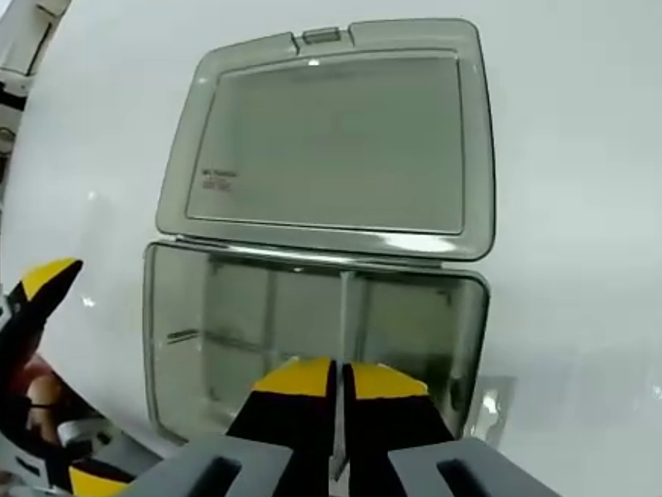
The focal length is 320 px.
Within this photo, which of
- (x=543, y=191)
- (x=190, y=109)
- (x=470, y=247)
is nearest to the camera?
(x=470, y=247)

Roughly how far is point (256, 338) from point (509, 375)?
139mm

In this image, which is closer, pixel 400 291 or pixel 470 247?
pixel 470 247

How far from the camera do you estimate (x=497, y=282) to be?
0.459 ft

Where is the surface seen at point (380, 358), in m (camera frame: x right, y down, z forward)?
(0.025, 0.056, 0.155)

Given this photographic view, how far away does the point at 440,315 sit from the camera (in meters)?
0.147

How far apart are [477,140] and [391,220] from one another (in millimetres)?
50

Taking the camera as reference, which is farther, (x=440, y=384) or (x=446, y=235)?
(x=440, y=384)

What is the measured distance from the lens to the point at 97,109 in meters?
0.256

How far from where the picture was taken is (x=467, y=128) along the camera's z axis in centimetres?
12.1

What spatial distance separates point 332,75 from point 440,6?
91mm

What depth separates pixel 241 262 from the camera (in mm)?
183

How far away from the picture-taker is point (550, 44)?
0.417 ft

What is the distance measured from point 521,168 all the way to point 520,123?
25 millimetres

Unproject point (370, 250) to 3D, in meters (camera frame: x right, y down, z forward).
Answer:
(0.016, 0.001, 0.129)

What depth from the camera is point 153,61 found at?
0.227 m

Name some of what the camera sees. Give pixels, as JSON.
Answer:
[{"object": "box", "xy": [309, 256]}]

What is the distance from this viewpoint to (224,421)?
185mm
